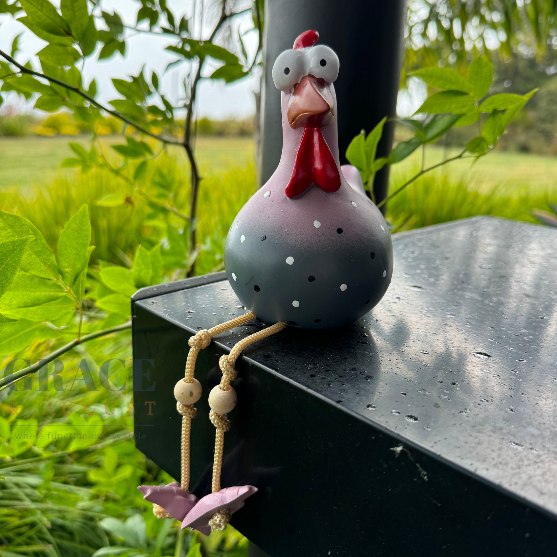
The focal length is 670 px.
> Depth reading at the ceramic chicken figurine located at (309, 213) in cm? Use a full sentence.
The distance between the lens and the ceramic chicken figurine located at (309, 213) is 36.8 cm.
> Estimate depth: the pink ceramic foot located at (216, 505). [cm] Use a full sentence.
The distance from the camera to the pink ceramic foot located at (216, 505) is 36.4 cm.
> From the viewpoint of this shot, is the beige rope leg located at (224, 406) under 90 cm away? Write 1 for yes and 0 for no.
1
